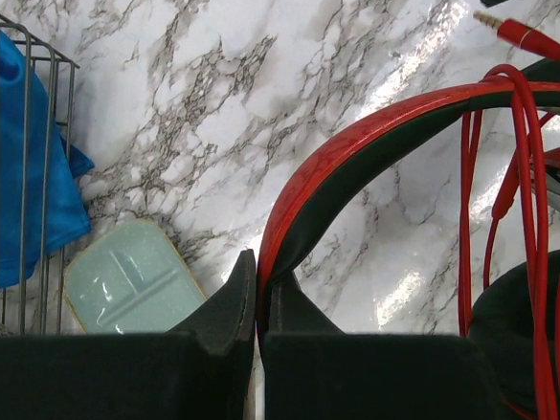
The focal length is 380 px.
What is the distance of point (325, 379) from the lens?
3.0cm

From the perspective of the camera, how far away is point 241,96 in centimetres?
38.1

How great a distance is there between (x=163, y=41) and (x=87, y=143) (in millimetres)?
138

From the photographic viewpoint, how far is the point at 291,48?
1.216 ft

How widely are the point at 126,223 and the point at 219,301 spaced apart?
317mm

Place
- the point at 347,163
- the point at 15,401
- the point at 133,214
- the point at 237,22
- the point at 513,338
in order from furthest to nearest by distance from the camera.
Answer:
the point at 133,214 → the point at 237,22 → the point at 513,338 → the point at 347,163 → the point at 15,401

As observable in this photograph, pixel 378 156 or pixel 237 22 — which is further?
pixel 237 22

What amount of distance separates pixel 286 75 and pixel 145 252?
0.233 m

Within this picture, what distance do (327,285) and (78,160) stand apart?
295 millimetres

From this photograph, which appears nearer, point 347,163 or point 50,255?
point 347,163

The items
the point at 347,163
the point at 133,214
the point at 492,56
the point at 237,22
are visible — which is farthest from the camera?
the point at 133,214

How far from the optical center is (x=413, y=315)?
0.362m

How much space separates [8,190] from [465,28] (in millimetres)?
428

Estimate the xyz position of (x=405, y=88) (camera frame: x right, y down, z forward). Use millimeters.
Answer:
(119, -116, 354)

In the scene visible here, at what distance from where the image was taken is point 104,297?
402 millimetres

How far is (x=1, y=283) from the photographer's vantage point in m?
0.352

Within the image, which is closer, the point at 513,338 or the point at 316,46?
the point at 513,338

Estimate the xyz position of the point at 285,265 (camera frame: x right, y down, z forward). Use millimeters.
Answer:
(2, 17, 113)

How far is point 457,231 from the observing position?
35.2 cm

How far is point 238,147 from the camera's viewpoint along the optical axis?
1.261 ft

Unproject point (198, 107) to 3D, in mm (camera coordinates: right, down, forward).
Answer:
(-84, -106, 390)

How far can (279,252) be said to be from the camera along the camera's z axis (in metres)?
0.112

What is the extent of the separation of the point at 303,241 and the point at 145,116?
1.122ft
